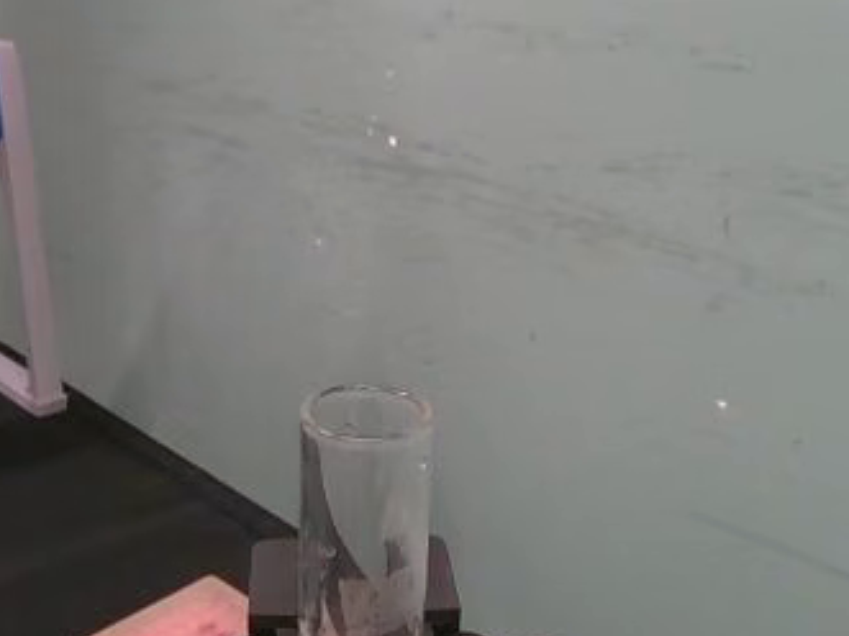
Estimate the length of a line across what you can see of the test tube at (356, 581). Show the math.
True span ≈ 1.8 cm
Edge pixels: (300, 580), (425, 584)
Apparent span = √((425 - 300)² + (584 - 580)²) = 125 px
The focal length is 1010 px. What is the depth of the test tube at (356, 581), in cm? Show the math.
Distance from the camera = focal length · true span / apparent span = 1010 · 1.8 / 125 = 14.5 cm
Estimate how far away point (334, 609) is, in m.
0.14
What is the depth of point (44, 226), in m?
1.38
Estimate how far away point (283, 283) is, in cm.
103.6
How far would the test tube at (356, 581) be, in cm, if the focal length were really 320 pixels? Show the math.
Distance from the camera = focal length · true span / apparent span = 320 · 1.8 / 125 = 4.6 cm
